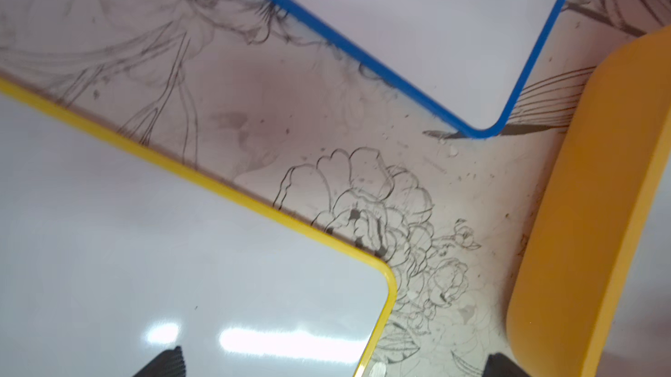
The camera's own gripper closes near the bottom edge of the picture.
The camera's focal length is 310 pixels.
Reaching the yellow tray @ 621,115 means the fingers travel 15.8 cm right, 4.9 cm up and 10.6 cm forward.
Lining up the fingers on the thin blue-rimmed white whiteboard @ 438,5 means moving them 6.4 cm right and 10.1 cm up.
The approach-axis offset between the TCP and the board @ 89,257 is 6.8 cm.
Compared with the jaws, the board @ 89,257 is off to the left.
